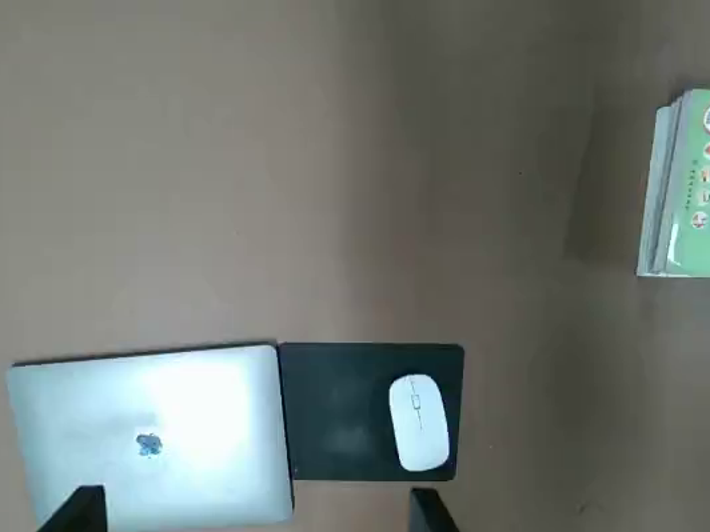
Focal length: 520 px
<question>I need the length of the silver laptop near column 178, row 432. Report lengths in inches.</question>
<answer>It comes to about 11.8 in.</answer>
